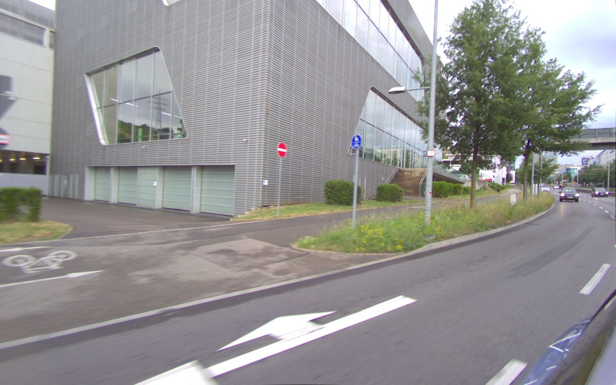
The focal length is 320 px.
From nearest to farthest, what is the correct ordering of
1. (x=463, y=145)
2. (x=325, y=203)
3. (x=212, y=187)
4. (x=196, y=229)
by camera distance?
1. (x=196, y=229)
2. (x=463, y=145)
3. (x=325, y=203)
4. (x=212, y=187)

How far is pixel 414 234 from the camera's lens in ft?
28.1

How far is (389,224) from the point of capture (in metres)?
9.41

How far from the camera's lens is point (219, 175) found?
785 inches

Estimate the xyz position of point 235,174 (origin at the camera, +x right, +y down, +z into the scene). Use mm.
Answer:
(-3843, -772, 17975)

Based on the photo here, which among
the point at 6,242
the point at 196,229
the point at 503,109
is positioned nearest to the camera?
the point at 6,242

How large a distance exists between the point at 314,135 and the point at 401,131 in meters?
19.1

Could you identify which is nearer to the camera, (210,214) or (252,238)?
(252,238)

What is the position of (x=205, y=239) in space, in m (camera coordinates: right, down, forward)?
(-2.43, 1.21, 7.90)

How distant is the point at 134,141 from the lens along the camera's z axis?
24.1m

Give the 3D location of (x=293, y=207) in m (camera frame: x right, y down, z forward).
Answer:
(-0.56, 0.95, 16.74)

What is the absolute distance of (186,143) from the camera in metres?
20.6

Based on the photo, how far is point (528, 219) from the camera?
1528cm

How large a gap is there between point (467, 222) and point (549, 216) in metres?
10.3

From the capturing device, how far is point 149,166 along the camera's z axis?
23313 mm

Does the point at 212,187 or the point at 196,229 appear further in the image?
the point at 212,187

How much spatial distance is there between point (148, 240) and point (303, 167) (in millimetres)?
13429

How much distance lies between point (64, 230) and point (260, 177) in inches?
374

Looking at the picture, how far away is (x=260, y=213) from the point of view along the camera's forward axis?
50.0 ft

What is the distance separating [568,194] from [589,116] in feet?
64.4

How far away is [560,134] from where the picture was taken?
24.6 meters

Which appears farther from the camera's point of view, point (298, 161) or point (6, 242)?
point (298, 161)

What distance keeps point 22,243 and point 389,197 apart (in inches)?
808
